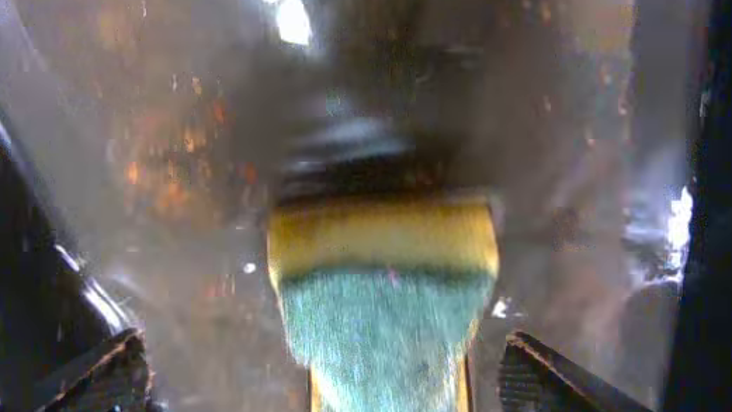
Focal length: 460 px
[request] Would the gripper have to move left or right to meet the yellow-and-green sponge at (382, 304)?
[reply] Right
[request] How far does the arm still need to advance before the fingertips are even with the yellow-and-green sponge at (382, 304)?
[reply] Approx. 0.012 metres
